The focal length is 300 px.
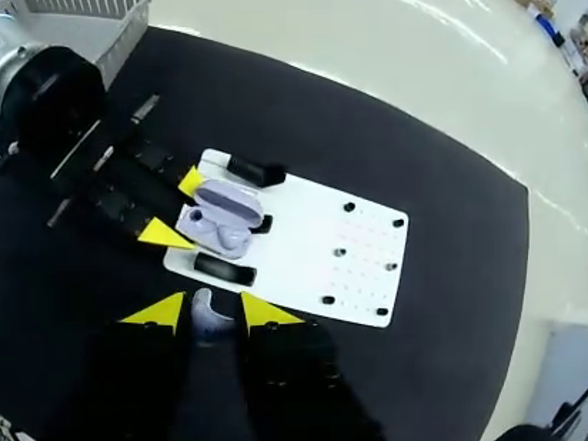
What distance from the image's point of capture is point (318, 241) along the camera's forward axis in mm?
372

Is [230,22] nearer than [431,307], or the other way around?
[431,307]

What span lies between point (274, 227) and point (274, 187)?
50 millimetres

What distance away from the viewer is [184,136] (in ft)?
1.178

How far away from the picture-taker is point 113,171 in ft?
0.633

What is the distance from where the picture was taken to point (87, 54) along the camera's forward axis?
346 millimetres

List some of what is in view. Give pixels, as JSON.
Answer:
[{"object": "small pale earbud", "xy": [209, 311]}]

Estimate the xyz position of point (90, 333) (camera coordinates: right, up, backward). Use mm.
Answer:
(-226, -142, -277)

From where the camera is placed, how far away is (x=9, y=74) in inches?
4.31

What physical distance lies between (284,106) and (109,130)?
276 millimetres

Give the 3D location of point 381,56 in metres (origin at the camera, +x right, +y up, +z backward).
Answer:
(0.562, 0.918, -1.529)

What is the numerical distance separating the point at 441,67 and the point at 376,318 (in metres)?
1.919

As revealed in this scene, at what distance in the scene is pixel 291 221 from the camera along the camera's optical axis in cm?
36.7

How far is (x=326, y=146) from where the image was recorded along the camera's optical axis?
410 millimetres

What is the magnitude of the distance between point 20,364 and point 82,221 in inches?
8.68

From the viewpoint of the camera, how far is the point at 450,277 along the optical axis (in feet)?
1.396

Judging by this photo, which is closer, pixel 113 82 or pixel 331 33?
pixel 113 82

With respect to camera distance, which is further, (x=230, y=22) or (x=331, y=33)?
(x=331, y=33)
